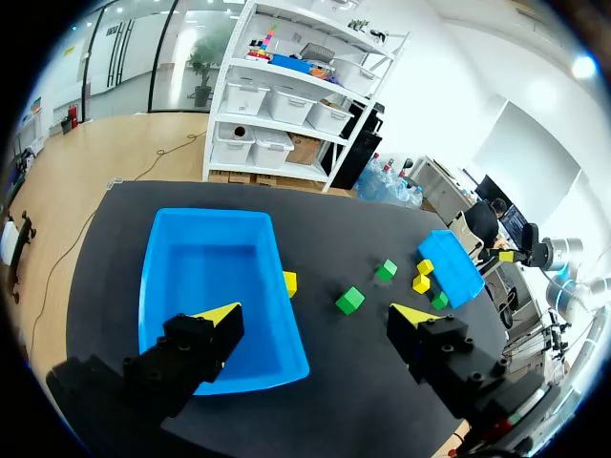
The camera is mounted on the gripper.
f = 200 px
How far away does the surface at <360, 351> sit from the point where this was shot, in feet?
roughly 0.9 ft
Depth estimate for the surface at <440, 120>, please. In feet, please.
roughly 6.7 ft
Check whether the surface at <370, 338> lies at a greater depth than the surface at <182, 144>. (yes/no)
no
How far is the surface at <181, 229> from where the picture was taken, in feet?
roughly 0.8 ft
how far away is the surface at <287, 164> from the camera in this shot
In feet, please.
roughly 5.6 ft
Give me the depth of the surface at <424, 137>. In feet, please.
roughly 7.4 ft
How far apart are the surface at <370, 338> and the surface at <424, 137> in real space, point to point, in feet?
roughly 9.3 ft
